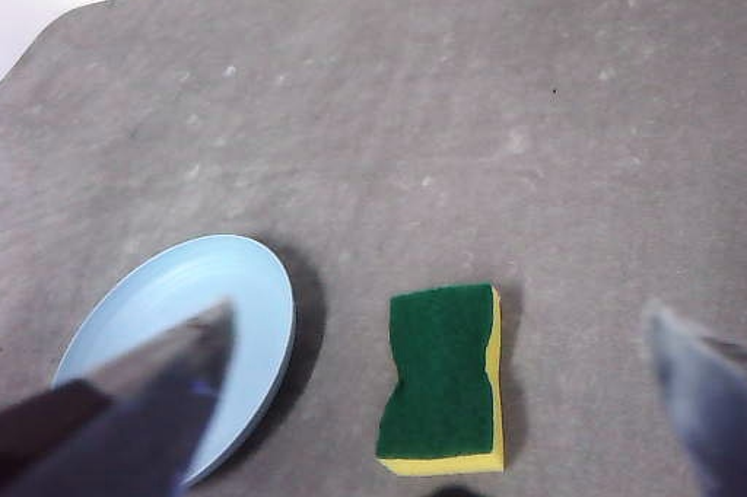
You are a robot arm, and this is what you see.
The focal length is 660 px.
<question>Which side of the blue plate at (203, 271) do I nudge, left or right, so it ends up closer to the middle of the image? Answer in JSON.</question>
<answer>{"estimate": "left"}</answer>
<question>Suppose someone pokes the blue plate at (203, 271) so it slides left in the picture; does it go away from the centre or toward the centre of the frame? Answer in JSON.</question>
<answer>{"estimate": "away from the centre"}</answer>
